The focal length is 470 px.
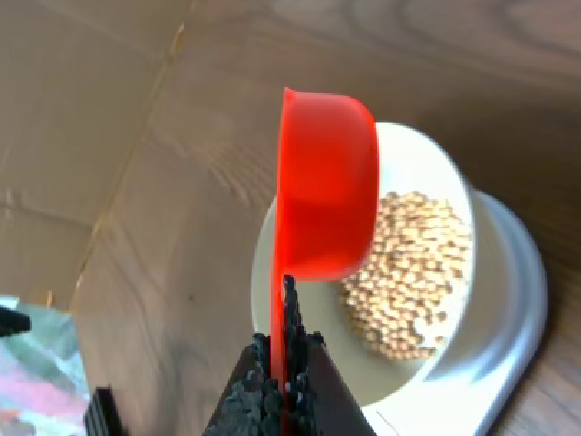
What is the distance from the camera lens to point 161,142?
83.0 centimetres

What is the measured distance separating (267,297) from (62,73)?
2.435 ft

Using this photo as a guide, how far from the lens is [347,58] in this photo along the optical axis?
19.03 inches

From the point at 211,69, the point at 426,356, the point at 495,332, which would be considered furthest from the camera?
the point at 211,69

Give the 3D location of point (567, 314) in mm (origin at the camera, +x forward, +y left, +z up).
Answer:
(268, -156, -55)

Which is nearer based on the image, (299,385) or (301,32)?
(299,385)

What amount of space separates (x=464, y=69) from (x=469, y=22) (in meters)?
0.042

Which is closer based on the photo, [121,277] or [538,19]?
[538,19]

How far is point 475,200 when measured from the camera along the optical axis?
238 millimetres

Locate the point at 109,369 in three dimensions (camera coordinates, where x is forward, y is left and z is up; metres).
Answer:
(0.744, 0.294, -0.246)

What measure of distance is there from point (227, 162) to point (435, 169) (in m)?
0.392

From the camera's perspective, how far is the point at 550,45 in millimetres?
318

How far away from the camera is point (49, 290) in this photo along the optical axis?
39.38 inches

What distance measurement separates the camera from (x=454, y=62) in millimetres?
377

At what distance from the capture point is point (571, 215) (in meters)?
0.281

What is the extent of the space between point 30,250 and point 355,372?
875mm

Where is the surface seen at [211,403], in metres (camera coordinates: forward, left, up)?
(0.504, 0.086, -0.202)

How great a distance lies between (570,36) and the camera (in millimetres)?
310

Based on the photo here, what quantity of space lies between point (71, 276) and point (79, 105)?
0.377 metres

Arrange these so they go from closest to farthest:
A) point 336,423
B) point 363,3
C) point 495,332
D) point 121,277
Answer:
point 336,423, point 495,332, point 363,3, point 121,277

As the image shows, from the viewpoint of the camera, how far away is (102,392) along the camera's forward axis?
0.718 metres

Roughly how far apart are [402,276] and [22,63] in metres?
0.817

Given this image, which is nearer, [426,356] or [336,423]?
[336,423]
